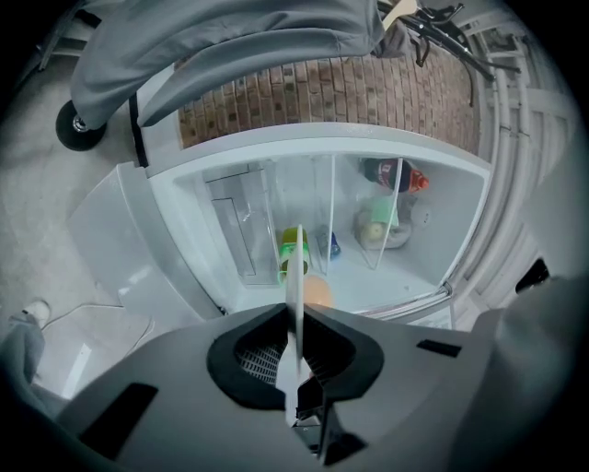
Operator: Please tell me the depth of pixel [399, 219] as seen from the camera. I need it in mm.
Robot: 518 mm
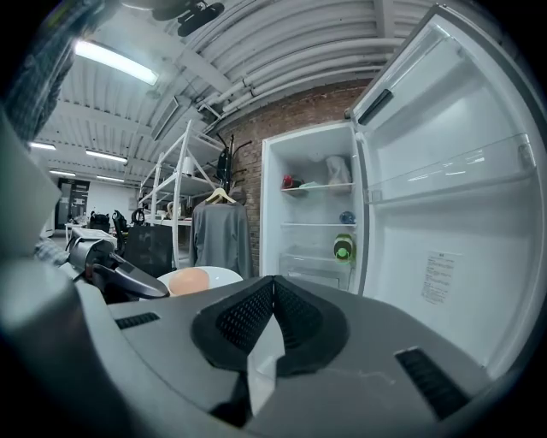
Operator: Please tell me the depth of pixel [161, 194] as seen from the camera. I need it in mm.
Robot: 1477 mm
